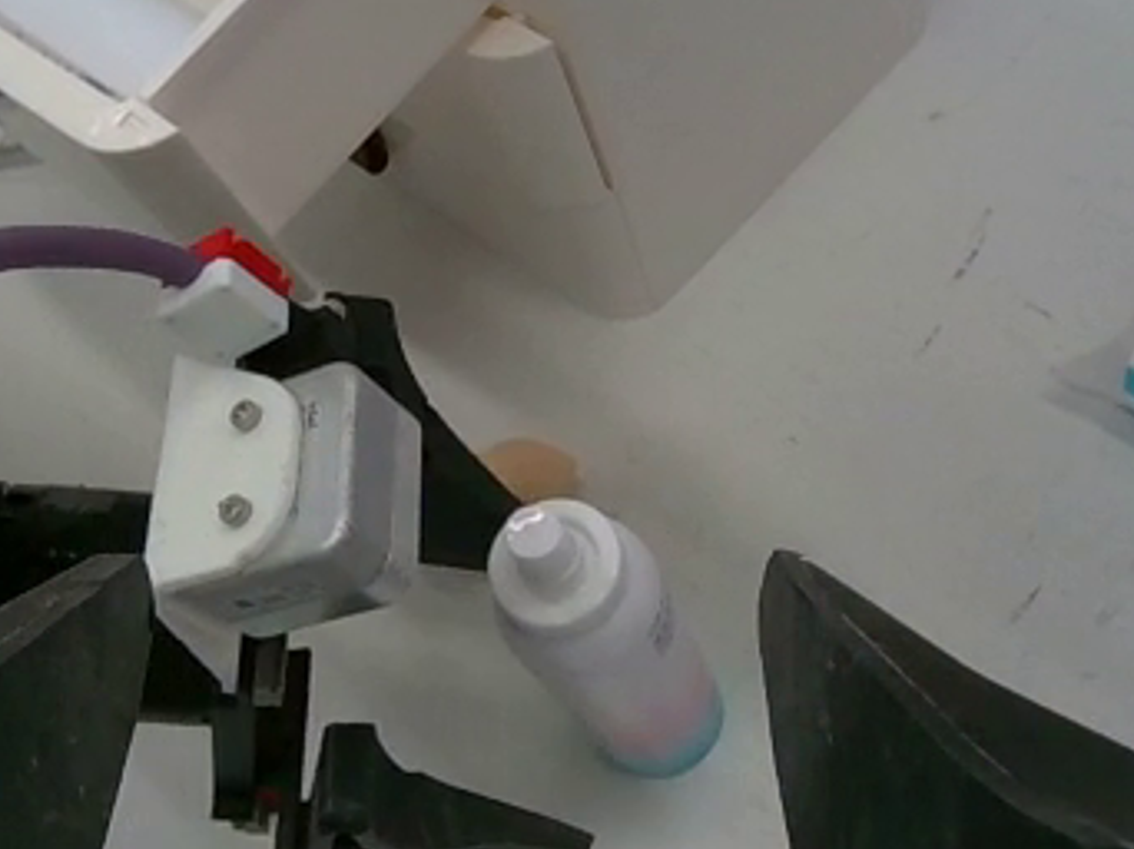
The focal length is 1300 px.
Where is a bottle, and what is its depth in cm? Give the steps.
Position in the image: (605, 635)
Edge pixels: (536, 673), (672, 605)
Size in the image = √((672 − 536)² + (673 − 605)²) = 152 px
Real size ≈ 3.9 cm
Distance = focal length × real size / size in the image = 1300 × 3.9 / 152 = 33.4 cm
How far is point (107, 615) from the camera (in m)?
0.137
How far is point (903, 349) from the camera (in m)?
0.468
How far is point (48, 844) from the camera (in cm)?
12.0
